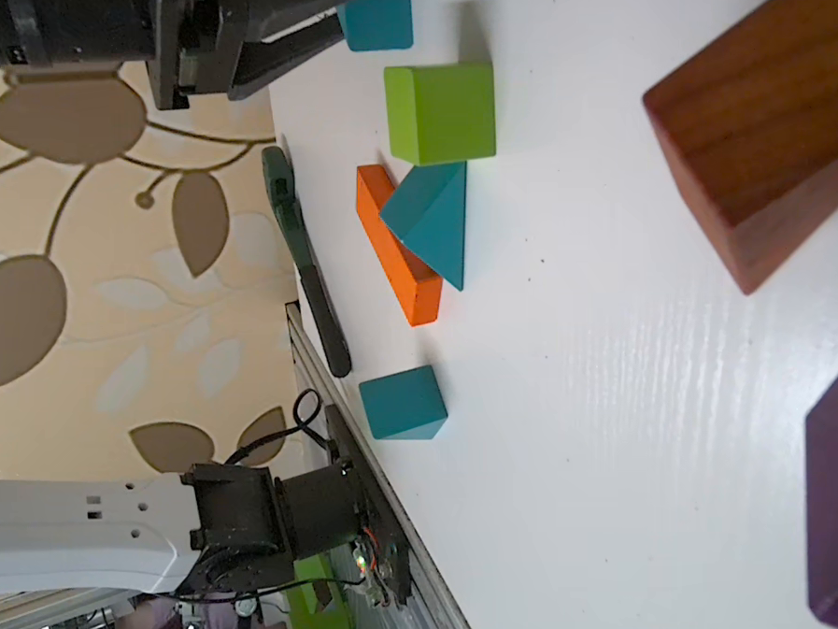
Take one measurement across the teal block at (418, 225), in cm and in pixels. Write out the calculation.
Real size ~ 3.4 cm
Edge pixels: (385, 224), (464, 227)
Size in pixels = sqrt((464 - 385)**2 + (227 - 224)**2) = 79 px
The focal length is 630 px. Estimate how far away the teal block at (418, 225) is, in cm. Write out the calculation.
Distance = focal length * real size / size in pixels = 630 * 3.4 / 79 = 27.1 cm
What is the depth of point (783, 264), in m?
0.125
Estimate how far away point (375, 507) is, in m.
0.482
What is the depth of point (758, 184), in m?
0.096
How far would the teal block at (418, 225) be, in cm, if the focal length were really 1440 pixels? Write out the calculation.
Distance = focal length * real size / size in pixels = 1440 * 3.4 / 79 = 62.0 cm
